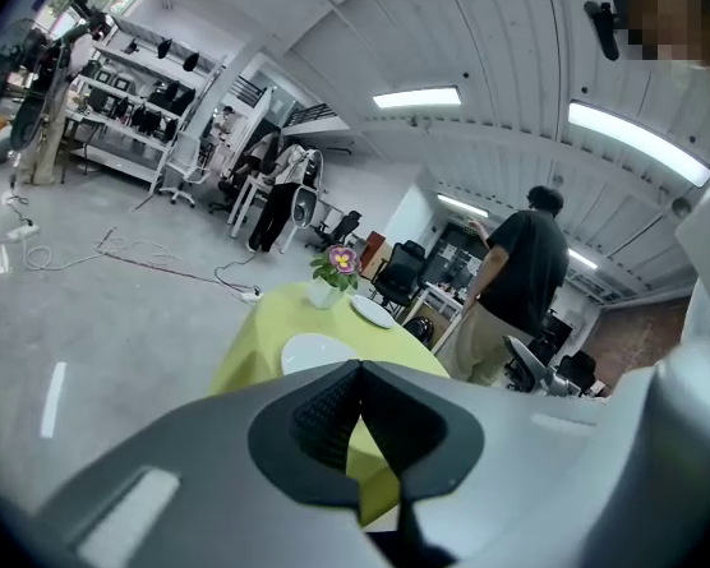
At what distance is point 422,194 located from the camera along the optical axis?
13.323 feet

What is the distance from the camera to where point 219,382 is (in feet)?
0.922

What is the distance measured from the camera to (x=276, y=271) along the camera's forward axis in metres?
2.065

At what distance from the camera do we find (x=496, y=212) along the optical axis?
320.1cm

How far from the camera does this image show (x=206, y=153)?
225.4cm

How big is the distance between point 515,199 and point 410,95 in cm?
264.9

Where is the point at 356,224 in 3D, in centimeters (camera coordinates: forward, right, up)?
(357.4, 3.5, 114.8)

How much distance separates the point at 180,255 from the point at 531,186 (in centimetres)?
435.0

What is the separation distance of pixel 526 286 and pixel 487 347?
1.244 ft

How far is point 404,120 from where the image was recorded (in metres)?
2.490

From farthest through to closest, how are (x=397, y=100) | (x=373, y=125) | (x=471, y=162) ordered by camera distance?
(x=373, y=125)
(x=471, y=162)
(x=397, y=100)

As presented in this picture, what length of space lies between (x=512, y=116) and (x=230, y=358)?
2.897 metres

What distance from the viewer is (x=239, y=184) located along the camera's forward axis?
100.37 inches

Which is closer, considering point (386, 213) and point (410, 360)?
point (410, 360)

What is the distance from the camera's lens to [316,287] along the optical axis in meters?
0.423

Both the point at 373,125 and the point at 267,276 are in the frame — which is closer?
the point at 267,276

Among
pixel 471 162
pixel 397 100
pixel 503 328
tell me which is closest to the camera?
pixel 503 328

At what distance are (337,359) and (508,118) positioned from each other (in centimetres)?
279.5

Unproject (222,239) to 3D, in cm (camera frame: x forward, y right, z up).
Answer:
(190.7, -149.6, 48.6)

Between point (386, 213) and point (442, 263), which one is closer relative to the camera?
point (386, 213)

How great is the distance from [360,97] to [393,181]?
6.303ft

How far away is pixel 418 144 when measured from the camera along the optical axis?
3.012 metres

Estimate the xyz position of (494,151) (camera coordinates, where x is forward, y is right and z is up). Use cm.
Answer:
(199.9, 198.1, 184.8)
